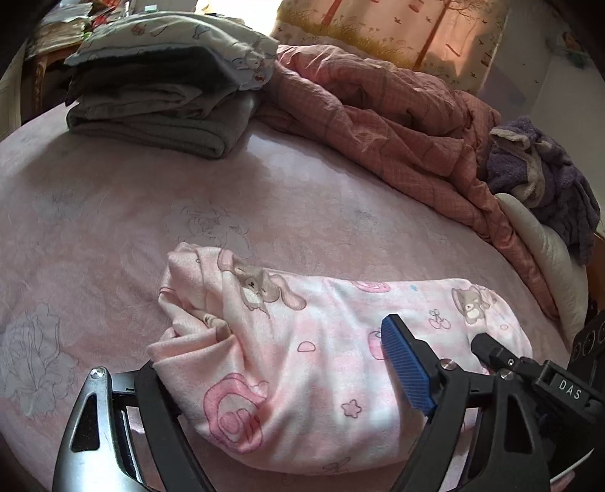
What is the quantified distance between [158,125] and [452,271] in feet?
1.354

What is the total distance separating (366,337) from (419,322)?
48 mm

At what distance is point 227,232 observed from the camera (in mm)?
174

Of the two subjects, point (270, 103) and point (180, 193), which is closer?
point (180, 193)

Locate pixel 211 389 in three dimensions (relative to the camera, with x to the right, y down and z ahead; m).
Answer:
(-0.034, 0.051, 0.071)

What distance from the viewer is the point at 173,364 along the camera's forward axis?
6.9 centimetres

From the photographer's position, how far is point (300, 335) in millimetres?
107

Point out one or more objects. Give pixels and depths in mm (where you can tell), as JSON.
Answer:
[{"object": "pink bed sheet", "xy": [114, 227], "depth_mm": 130}, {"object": "white pillow", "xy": [541, 265]}, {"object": "purple robe", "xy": [541, 182]}, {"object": "folded pink pants", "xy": [303, 341], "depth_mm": 105}, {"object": "rumpled pink quilt", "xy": [397, 133], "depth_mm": 357}]

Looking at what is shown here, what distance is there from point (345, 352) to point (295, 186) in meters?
0.194

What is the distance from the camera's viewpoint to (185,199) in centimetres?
18.2

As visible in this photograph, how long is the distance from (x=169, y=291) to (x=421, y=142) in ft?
1.494

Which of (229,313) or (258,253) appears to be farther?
(258,253)

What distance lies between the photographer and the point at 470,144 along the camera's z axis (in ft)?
1.594

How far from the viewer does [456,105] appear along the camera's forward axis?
42.1 centimetres

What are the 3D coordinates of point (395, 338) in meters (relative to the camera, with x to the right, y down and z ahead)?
(0.045, 0.041, 0.101)

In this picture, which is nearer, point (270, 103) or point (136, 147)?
point (136, 147)

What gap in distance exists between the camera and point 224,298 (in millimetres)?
101

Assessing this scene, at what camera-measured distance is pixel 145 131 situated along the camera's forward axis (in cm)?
21.0
